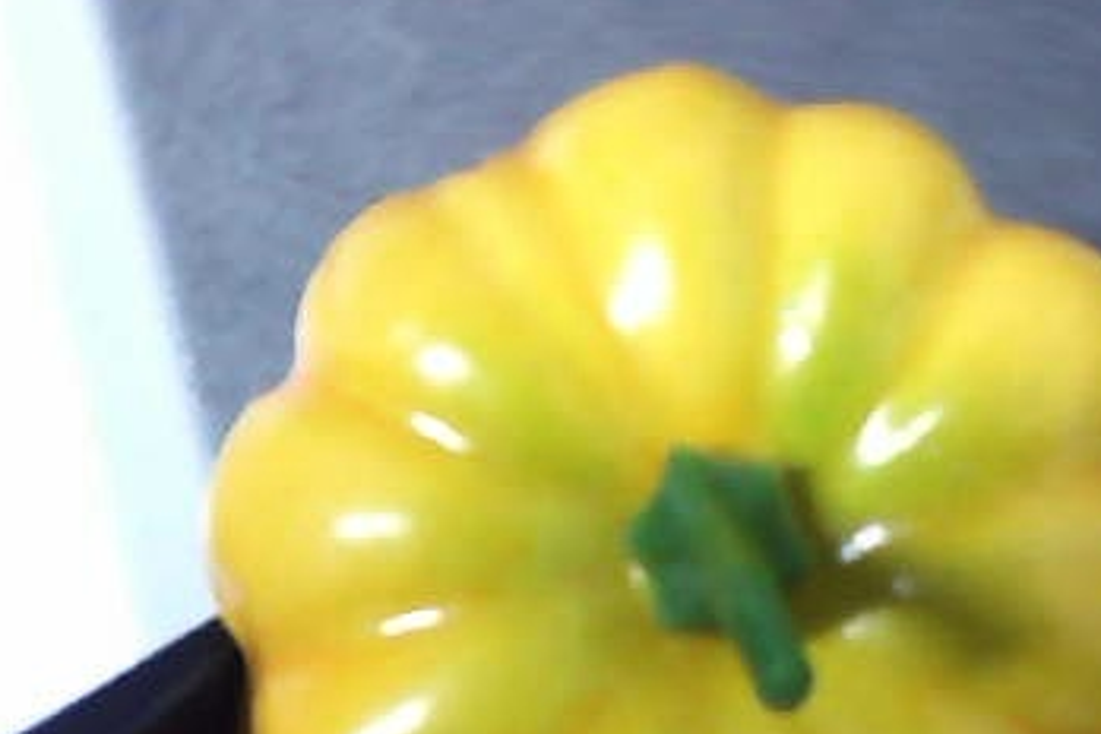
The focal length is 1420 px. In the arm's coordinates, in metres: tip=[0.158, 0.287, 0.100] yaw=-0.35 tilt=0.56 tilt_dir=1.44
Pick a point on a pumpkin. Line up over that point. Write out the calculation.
Pumpkin: pixel (722, 564)
Going straight down, the gripper lands at: (726, 648)
Gap right in the image ≈ 0.005 m
Gap up in the image ≈ 0.007 m
Image right, in the arm's axes = (cos(yaw), sin(yaw)) = (cos(-0.35), sin(-0.35)) = (0.939, -0.343)
Image up, in the arm's axes = (-sin(yaw), cos(yaw)) = (0.343, 0.939)
Move = gap right × image right + gap up × image up = 0.005 × (0.939, -0.343) + 0.007 × (0.343, 0.939) = (0.007, 0.005) m
New position = tip + move = (0.158, 0.287) + (0.007, 0.005) = (0.165, 0.292) m
Distance to move = √(0.007² + 0.005²) = 0.009 m
Lined up before moving (within 0.02 m)? 0.009 < 0.02, so yes
